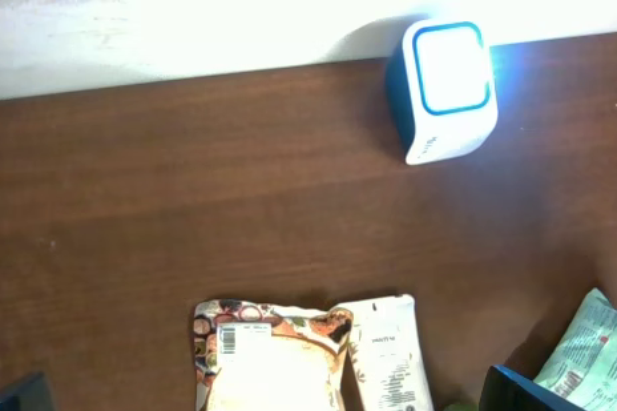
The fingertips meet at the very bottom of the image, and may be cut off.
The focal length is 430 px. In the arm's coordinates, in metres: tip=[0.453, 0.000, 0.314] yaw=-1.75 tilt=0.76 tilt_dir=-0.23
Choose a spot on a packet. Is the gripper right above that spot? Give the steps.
Packet: pixel (270, 347)
Spot straight below the gripper: (250, 378)
Gap right in the image ≈ 0.017 m
Gap up in the image ≈ 0.028 m
Image right, in the arm's axes = (cos(yaw), sin(yaw)) = (cos(-1.75), sin(-1.75)) = (-0.178, -0.984)
Image up, in the arm's axes = (-sin(yaw), cos(yaw)) = (0.984, -0.178)
Move = gap right · image right + gap up · image up = 0.017 · (-0.178, -0.984) + 0.028 · (0.984, -0.178) = (0.025, -0.022) m
Target = tip + move = (0.453, 0.000) + (0.025, -0.022) = (0.478, -0.022) m
Distance to move = √(0.025² + (-0.022)²) = 0.033 m
Lined up (within 0.02 m)? 0.033 ≥ 0.02, so no
